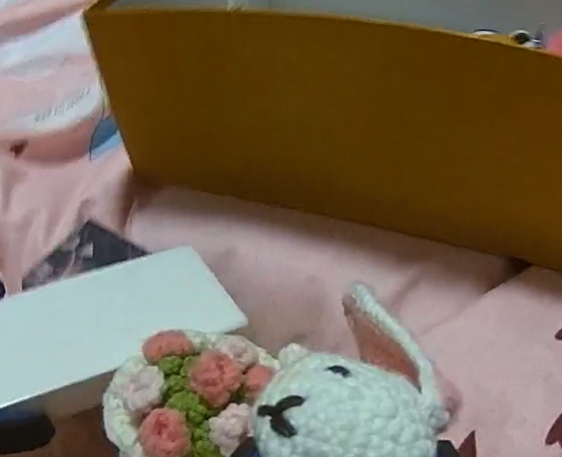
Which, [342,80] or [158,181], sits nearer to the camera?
[342,80]

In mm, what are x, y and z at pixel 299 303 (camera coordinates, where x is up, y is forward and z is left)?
(-36, 275, -9)

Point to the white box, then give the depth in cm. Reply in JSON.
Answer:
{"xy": [52, 337], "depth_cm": 19.4}

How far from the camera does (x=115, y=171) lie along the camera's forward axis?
13.82 inches

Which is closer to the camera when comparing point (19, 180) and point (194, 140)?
point (194, 140)

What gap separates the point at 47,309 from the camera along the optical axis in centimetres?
20.5

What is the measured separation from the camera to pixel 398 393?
4.97 inches

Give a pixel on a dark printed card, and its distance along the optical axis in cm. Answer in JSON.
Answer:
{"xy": [82, 254], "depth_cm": 27.9}

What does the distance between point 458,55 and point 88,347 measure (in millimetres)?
178

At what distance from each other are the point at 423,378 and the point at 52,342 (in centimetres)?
13.2

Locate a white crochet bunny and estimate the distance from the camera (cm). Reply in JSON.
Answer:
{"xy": [344, 437], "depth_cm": 11.9}

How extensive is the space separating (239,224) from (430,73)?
0.447ft

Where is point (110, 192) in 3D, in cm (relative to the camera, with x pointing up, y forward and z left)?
(2.4, 33.9, 10.5)

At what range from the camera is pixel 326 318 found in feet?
0.878

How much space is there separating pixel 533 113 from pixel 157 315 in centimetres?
16.8

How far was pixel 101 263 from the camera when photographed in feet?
0.909

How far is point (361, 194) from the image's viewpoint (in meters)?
0.285

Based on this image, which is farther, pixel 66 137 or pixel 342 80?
pixel 66 137

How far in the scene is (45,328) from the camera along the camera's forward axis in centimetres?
19.7

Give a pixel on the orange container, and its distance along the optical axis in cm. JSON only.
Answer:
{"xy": [397, 138], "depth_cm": 25.2}

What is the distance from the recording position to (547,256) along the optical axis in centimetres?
25.7
